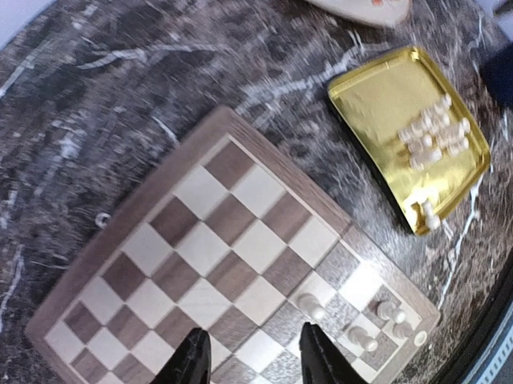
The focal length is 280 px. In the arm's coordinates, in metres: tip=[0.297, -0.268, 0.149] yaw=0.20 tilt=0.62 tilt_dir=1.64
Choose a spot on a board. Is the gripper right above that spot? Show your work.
Board: at (228, 234)
Spot straight below the gripper: (242, 292)
Offset right in the image: about -0.009 m
Offset up in the image: about 0.045 m
Image right, in the arm's axes = (cos(yaw), sin(yaw)) = (cos(0.20), sin(0.20)) = (0.980, 0.199)
Image up, in the arm's axes = (-sin(yaw), cos(yaw)) = (-0.199, 0.980)
Move = offset right * image right + offset up * image up = -0.009 * (0.980, 0.199) + 0.045 * (-0.199, 0.980) = (-0.018, 0.042) m
Target = tip + move = (0.297, -0.268) + (-0.018, 0.042) = (0.279, -0.226) m
Distance to move = sqrt((-0.018)^2 + 0.042^2) = 0.046 m
Lined up (within 0.02 m)? 0.046 >= 0.02, so no
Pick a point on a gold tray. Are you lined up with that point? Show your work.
Gold tray: at (378, 96)
Spot straight below the gripper: (242, 292)
Offset right in the image: about 0.146 m
Offset up in the image: about 0.184 m
Image right, in the arm's axes = (cos(yaw), sin(yaw)) = (cos(0.20), sin(0.20)) = (0.980, 0.199)
Image up, in the arm's axes = (-sin(yaw), cos(yaw)) = (-0.199, 0.980)
Move = offset right * image right + offset up * image up = 0.146 * (0.980, 0.199) + 0.184 * (-0.199, 0.980) = (0.106, 0.209) m
Target = tip + move = (0.297, -0.268) + (0.106, 0.209) = (0.403, -0.059) m
Distance to move = sqrt(0.106^2 + 0.209^2) = 0.234 m
Lined up (within 0.02 m)? 0.234 >= 0.02, so no
